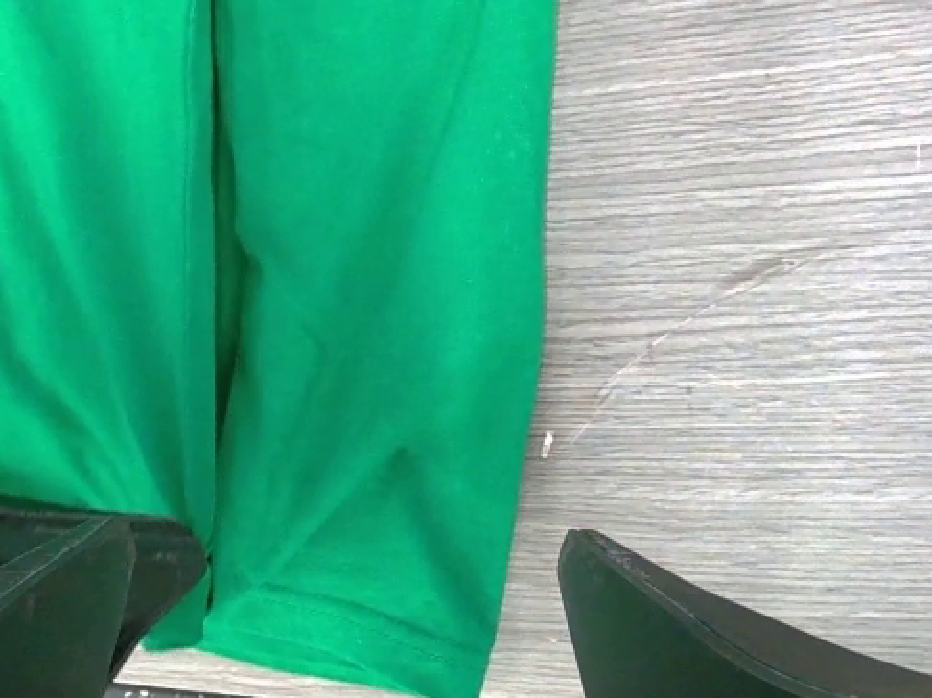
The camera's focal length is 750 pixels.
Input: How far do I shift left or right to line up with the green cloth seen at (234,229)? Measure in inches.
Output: left by 1.4
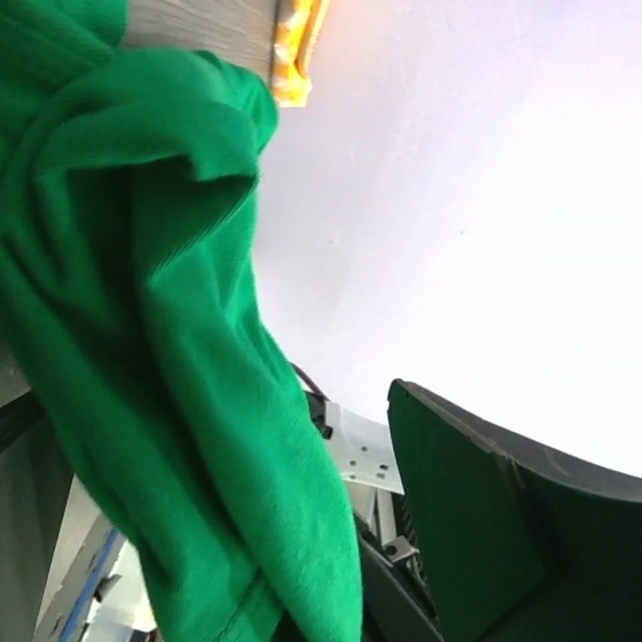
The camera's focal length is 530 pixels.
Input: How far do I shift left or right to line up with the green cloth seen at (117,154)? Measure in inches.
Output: left by 0.8
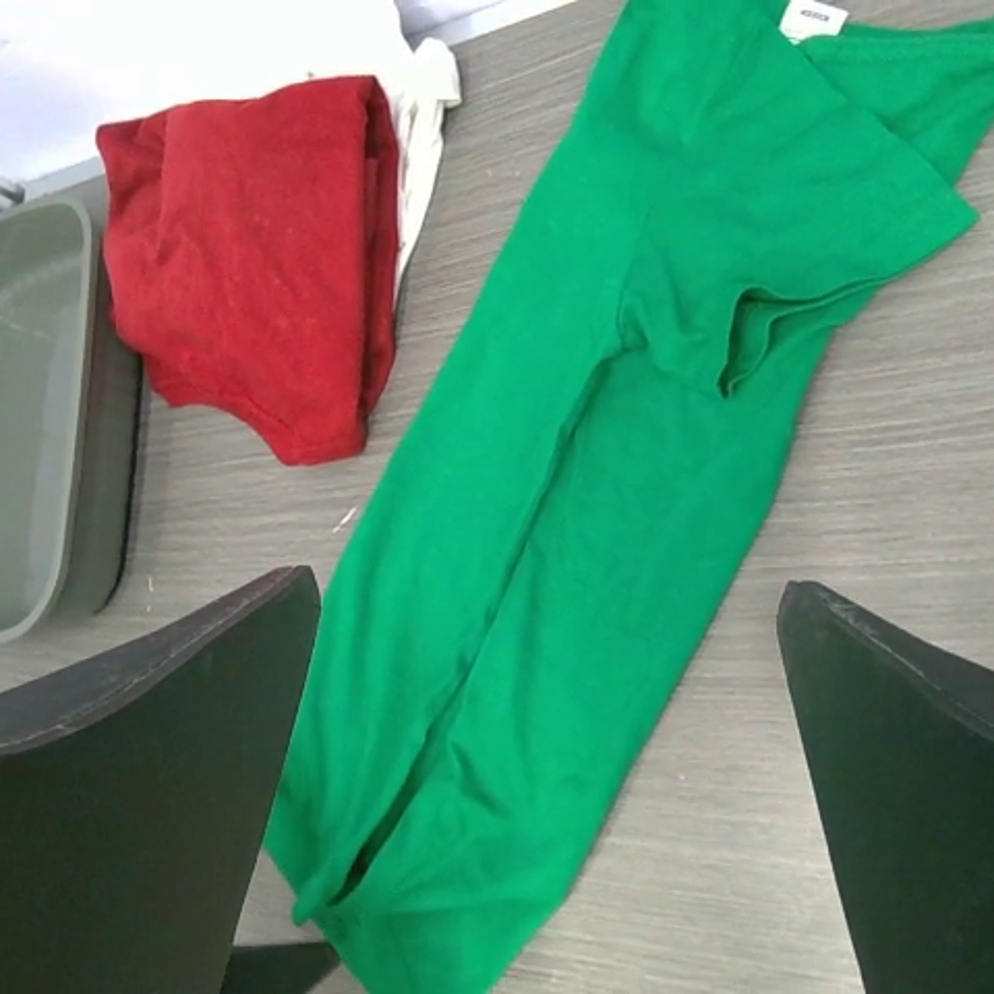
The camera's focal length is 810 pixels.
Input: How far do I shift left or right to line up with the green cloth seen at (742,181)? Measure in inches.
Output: right by 3.9
